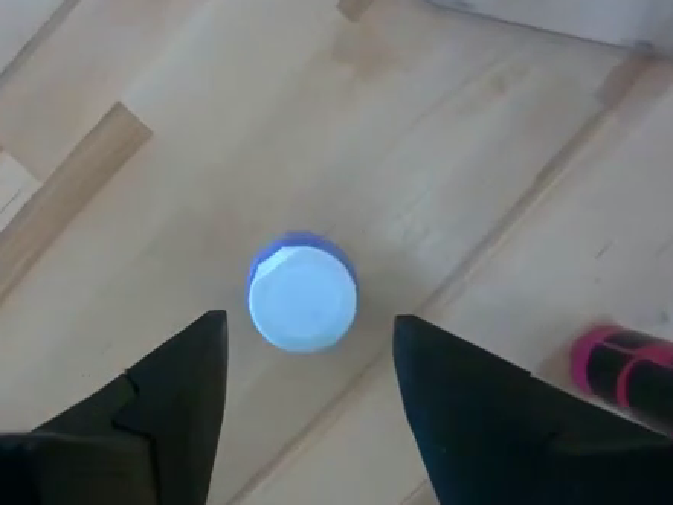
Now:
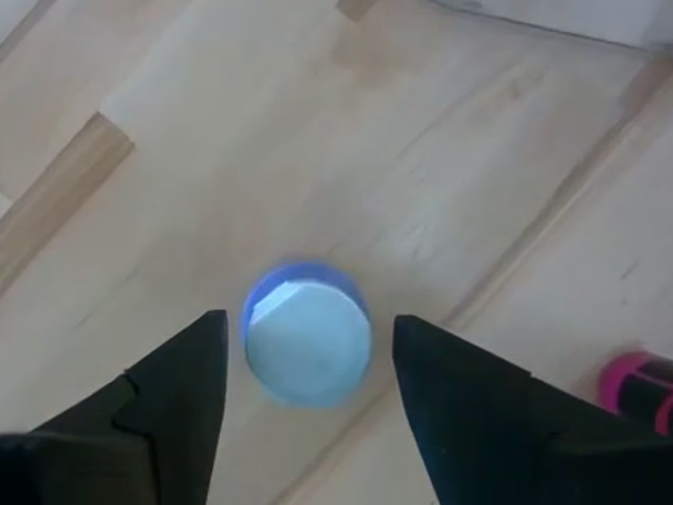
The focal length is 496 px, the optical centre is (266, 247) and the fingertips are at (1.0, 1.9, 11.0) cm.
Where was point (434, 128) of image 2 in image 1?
[424, 121]
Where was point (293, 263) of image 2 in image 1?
[291, 236]
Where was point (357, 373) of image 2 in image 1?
[349, 325]
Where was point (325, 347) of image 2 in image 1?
[318, 302]
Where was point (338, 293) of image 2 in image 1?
[329, 257]
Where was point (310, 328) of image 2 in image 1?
[304, 287]
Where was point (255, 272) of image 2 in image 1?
[259, 249]
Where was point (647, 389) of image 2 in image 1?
[610, 357]
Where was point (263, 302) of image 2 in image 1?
[263, 265]
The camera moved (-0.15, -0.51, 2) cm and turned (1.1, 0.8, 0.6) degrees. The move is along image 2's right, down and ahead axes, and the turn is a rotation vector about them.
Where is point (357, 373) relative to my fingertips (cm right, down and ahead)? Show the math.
Same point in image 1: (349, 325)
Lens distortion: small
Corrected for the turn = (349, 325) rotated by (-1.1, -0.8, -0.6) degrees = (343, 334)
Shift in y = 334 - 373 = -39 px
Pixels from centre = 334 - 247 = 87 px
Depth = (focal length * move down - pixels from centre * move ahead) / shift = (496 * (-0.51) - 87 * 2) / (-39) = (-252.96 - 174) / (-39) = -426.96 / (-39) = 10.9 cm
Right of the camera = (x - centre x) * depth / focal length = (357 - 266) * 10.9 / 496 = 2.0 cm
Down from the camera = (y - centre y) * depth / focal length = (373 - 247) * 10.9 / 496 = 2.8 cm
From the fingertips = (right, down, depth) - fingertips = (2.0, 2.8, 10.9) - (1.0, 1.9, 11.0) = (1.0, 0.9, -0.1) cm
Between the fingers? yes
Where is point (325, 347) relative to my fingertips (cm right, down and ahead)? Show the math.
Same point in image 1: (318, 302)
Lens distortion: small
Corrected for the turn = (318, 302) rotated by (-1.1, -0.8, -0.6) degrees = (312, 311)
Shift in y = 311 - 347 = -36 px
Pixels from centre = 311 - 247 = 64 px
Depth = (focal length * move down - pixels from centre * move ahead) / shift = (496 * (-0.51) - 64 * 2) / (-36) = (-252.96 - 128) / (-36) = -380.96 / (-36) = 10.6 cm
Right of the camera = (x - centre x) * depth / focal length = (325 - 266) * 10.6 / 496 = 1.3 cm
Down from the camera = (y - centre y) * depth / focal length = (347 - 247) * 10.6 / 496 = 2.1 cm
From the fingertips = (right, down, depth) - fingertips = (1.3, 2.1, 10.6) - (1.0, 1.9, 11.0) = (0.3, 0.2, -0.4) cm
Between the fingers? yes
